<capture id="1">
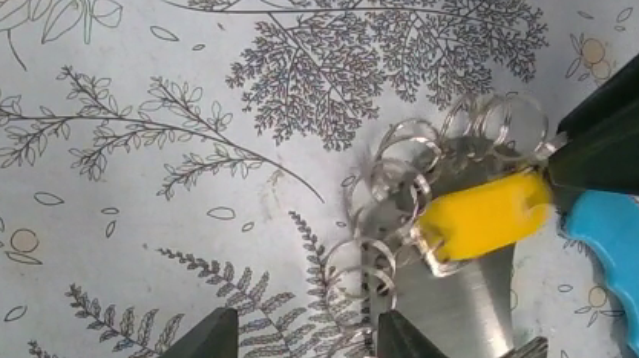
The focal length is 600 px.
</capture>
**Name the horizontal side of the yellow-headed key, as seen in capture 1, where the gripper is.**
left

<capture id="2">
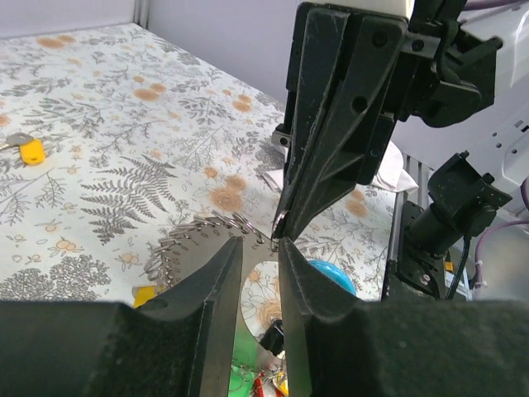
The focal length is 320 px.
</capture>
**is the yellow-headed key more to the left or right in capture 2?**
left

